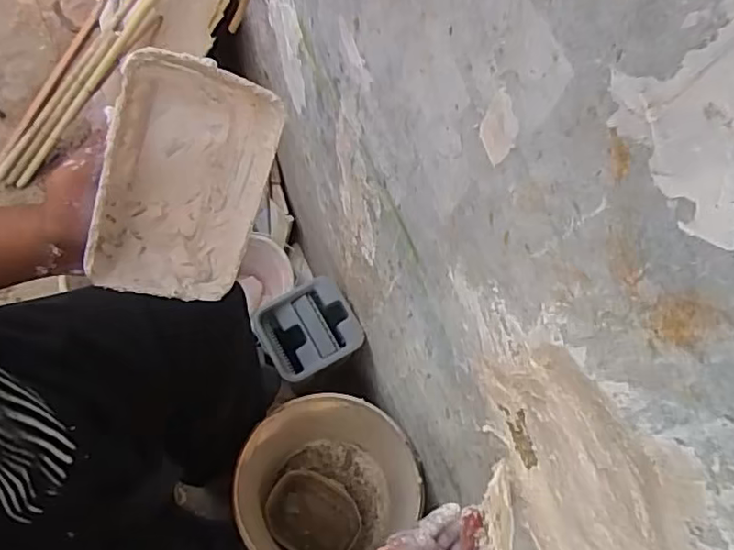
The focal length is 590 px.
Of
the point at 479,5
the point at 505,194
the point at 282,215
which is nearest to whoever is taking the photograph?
the point at 479,5

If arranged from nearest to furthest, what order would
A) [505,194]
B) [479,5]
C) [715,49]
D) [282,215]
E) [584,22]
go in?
[715,49] < [584,22] < [479,5] < [505,194] < [282,215]

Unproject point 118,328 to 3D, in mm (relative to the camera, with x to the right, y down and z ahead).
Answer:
(-290, 63, 675)

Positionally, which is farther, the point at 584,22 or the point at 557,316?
the point at 557,316

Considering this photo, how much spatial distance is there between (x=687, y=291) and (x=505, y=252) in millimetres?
191

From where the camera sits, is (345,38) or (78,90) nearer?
(345,38)

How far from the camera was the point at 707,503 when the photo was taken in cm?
36.9

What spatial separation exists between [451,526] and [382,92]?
1.504ft

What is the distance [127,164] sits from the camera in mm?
425

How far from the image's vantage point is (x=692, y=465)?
0.366 metres

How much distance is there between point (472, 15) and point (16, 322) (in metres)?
0.542

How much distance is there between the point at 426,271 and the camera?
0.715 m

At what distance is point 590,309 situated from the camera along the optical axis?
415mm

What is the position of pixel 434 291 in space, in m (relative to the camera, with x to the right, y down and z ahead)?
(0.079, 0.019, 0.713)

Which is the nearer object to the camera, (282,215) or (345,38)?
(345,38)

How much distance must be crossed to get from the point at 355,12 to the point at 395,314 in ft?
1.415

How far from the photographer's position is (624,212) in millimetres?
353

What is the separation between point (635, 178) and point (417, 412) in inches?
27.03

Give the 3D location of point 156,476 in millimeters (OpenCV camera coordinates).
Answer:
(-218, 209, 601)

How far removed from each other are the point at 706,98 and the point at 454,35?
0.772ft

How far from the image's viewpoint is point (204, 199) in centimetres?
46.1

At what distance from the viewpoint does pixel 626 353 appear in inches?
15.54

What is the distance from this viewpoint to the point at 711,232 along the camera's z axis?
0.979ft
